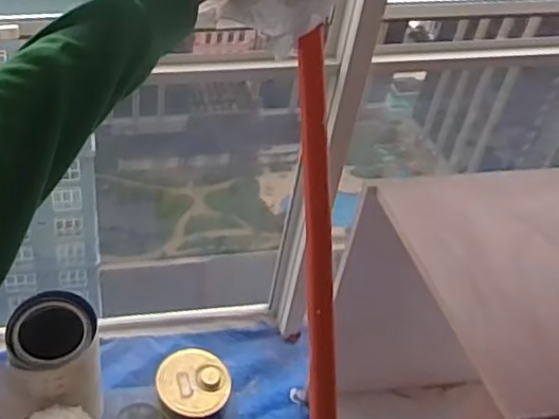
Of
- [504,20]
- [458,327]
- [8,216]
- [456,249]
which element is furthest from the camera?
[504,20]

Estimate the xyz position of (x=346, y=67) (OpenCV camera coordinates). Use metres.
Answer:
(0.134, -0.303, 1.347)

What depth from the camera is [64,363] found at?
1358 mm

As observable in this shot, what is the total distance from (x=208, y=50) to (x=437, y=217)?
1.813 ft

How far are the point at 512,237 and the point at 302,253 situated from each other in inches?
24.93

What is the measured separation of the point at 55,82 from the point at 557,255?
1.128 m

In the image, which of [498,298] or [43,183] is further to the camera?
[498,298]

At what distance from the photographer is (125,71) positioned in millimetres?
395

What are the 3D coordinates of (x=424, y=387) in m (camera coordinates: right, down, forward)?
(0.357, 0.455, 1.860)

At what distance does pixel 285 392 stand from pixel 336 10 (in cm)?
110.3

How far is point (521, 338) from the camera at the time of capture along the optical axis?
1.151 metres

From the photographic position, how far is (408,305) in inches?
72.57

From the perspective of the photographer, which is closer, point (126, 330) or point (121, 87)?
point (121, 87)

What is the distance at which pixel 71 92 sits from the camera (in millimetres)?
373

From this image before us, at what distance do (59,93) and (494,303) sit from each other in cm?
98.0

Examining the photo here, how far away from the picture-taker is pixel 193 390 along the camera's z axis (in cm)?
144.6

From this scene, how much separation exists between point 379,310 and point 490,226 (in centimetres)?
65.4

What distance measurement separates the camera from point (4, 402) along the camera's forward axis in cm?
152.0

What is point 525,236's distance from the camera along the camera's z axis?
132.9 centimetres

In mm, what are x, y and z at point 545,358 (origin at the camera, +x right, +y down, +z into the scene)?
(398, 220, 1130)

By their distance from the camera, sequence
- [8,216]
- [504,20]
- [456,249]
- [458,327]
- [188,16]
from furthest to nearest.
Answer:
[504,20]
[456,249]
[458,327]
[188,16]
[8,216]

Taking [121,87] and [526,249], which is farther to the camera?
[526,249]

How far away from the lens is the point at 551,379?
3.606 ft
